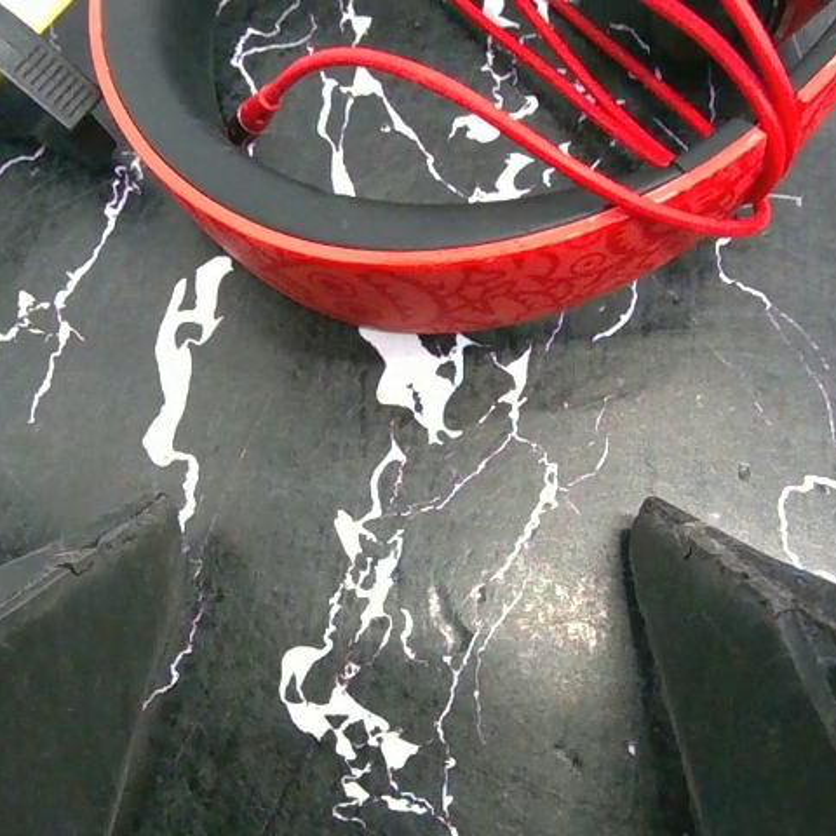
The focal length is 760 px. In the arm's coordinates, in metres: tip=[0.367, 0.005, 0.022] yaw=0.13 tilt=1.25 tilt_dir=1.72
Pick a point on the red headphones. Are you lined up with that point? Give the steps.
Red headphones: pixel (417, 269)
Spot straight below the gripper: (407, 524)
Offset right in the image ≈ 0.004 m
Offset up in the image ≈ 0.037 m
Image right, in the arm's axes = (cos(yaw), sin(yaw)) = (cos(0.13), sin(0.13)) = (0.992, 0.130)
Image up, in the arm's axes = (-sin(yaw), cos(yaw)) = (-0.130, 0.992)
Move = offset right × image right + offset up × image up = 0.004 × (0.992, 0.130) + 0.037 × (-0.130, 0.992) = (-0.001, 0.037) m
Target = tip + move = (0.367, 0.005) + (-0.001, 0.037) = (0.366, 0.042) m
Distance to move = √((-0.001)² + 0.037²) = 0.037 m
Lined up (within 0.02 m)? 0.037 ≥ 0.02, so no
